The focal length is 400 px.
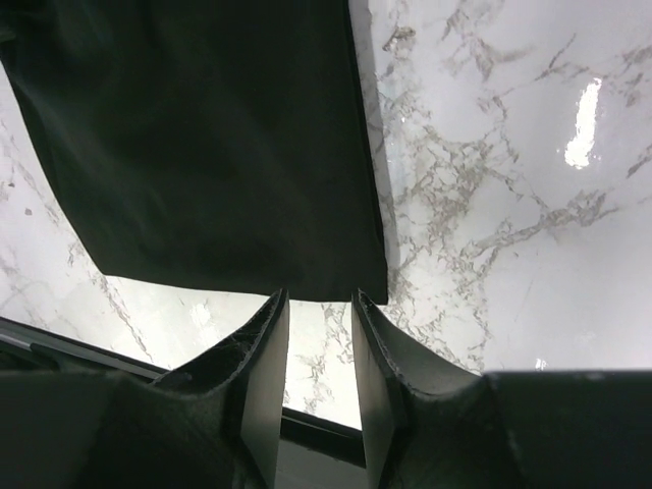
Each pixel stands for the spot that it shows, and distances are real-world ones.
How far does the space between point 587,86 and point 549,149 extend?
0.077 feet

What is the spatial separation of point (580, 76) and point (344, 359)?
0.183 meters

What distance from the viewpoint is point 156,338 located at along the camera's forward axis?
13.01 inches

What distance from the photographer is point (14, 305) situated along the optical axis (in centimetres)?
43.4

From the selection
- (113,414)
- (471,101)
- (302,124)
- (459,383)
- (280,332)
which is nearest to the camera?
(113,414)

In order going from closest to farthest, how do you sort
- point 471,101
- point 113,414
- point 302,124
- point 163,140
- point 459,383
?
point 113,414 < point 459,383 < point 471,101 < point 302,124 < point 163,140

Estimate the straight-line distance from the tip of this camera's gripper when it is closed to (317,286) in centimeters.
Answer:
7.0

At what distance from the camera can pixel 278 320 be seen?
11.7cm

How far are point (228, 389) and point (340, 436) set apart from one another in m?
0.242

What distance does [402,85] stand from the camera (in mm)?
162

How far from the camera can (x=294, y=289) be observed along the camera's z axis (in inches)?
8.95

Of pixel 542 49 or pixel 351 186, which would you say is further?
pixel 351 186

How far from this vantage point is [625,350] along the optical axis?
0.548 feet

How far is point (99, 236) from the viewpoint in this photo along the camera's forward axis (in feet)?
0.934

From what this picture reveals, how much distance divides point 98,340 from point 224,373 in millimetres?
368

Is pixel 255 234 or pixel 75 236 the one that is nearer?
pixel 255 234

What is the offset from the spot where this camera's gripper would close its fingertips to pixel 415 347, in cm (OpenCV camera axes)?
(2.3, 0.3, -5.7)

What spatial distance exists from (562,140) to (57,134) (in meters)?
0.287

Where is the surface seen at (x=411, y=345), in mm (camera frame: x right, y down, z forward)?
(20, 24, 93)

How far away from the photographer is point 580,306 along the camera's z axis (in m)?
0.167

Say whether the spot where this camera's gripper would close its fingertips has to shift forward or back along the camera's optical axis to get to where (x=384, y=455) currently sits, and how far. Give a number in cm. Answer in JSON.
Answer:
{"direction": "back", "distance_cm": 7.6}

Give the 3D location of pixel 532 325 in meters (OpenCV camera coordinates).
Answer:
(0.095, 0.037, 0.180)

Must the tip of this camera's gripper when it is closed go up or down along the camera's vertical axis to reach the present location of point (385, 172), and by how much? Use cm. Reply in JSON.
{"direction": "up", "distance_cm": 5.4}

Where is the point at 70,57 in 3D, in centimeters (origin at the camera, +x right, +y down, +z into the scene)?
(-14.5, -10.8, 22.6)

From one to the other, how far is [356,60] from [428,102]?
0.035m

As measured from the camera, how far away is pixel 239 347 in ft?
0.304

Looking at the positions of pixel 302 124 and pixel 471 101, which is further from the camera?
pixel 302 124
